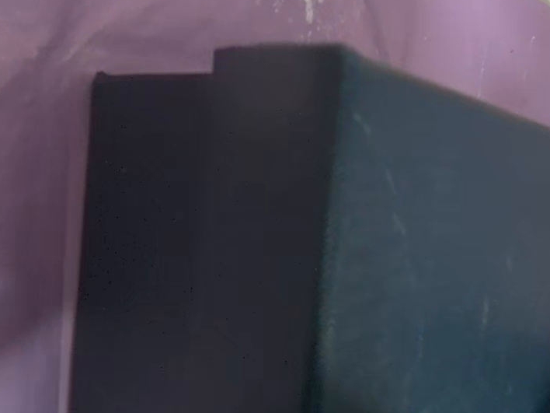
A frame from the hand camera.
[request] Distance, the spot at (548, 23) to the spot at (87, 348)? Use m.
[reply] 0.310 m
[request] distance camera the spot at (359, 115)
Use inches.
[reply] 2.8 in
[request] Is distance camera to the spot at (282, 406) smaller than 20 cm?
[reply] Yes
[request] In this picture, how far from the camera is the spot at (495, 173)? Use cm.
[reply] 10.6 cm
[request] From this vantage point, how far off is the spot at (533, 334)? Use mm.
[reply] 136 mm
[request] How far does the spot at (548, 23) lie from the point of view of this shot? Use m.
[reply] 0.308 m
